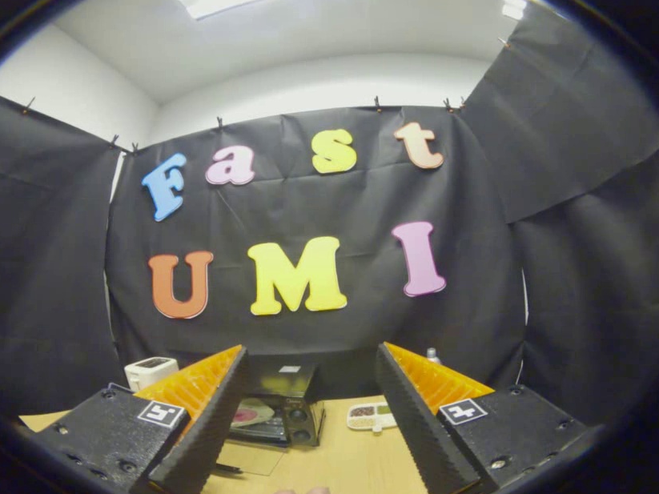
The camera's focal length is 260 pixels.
camera range to pixel (301, 406): 42 cm.
pixel (520, 214) camera depth: 79 cm.
estimated 3D distance, pixel (217, 281) to pixel (174, 288): 20 cm.
camera-to-pixel (254, 175) distance: 99 cm.
range to pixel (383, 165): 98 cm.
pixel (395, 241) distance from viewpoint: 90 cm.
3D distance between pixel (254, 175) and pixel (395, 241): 64 cm.
